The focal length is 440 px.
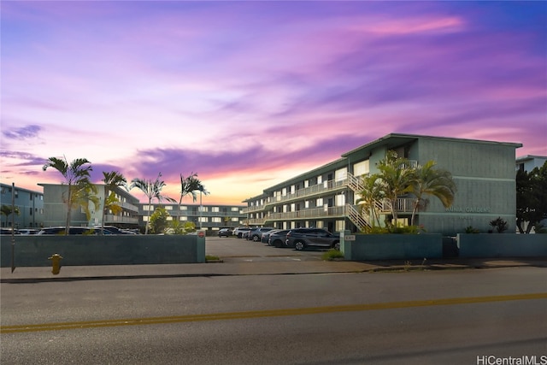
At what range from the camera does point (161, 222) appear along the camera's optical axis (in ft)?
118

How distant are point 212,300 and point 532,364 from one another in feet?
22.3

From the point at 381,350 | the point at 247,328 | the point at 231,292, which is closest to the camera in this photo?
the point at 381,350

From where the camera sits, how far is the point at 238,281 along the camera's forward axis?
14.4 metres

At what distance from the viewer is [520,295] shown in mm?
10938

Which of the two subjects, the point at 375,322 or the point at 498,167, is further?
the point at 498,167

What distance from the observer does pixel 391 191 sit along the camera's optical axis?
25.3m

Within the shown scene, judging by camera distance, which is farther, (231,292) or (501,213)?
(501,213)

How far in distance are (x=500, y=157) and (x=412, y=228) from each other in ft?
49.2

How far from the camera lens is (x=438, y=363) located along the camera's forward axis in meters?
5.62

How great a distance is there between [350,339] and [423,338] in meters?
1.14

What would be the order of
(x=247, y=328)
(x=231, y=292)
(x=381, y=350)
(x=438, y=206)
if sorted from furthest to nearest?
(x=438, y=206) → (x=231, y=292) → (x=247, y=328) → (x=381, y=350)

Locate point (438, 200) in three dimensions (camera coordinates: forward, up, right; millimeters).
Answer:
(31859, -1314, 12044)

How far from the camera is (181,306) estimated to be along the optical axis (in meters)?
9.52

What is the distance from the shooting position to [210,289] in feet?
40.7

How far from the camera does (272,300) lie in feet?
33.8

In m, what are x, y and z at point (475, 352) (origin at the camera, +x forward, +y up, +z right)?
(6.09, -2.38, 2.83)

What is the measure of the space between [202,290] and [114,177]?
17.6 meters

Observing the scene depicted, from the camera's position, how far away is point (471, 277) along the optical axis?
15523 millimetres

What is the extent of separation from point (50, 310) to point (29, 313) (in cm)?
39

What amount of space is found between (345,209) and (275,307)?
29.9 metres

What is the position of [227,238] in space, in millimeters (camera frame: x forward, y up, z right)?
(56719, -7352, -5959)

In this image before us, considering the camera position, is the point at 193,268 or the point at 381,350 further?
the point at 193,268
